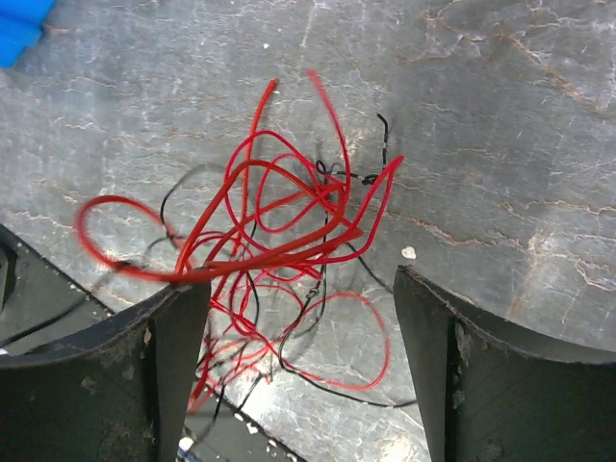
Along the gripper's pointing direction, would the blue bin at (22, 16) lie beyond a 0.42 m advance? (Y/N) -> N
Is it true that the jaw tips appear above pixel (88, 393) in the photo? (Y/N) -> Y.
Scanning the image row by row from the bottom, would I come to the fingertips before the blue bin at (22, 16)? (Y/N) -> Y.
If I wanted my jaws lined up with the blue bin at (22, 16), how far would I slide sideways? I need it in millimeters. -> For the blue bin at (22, 16): 196 mm to the left.
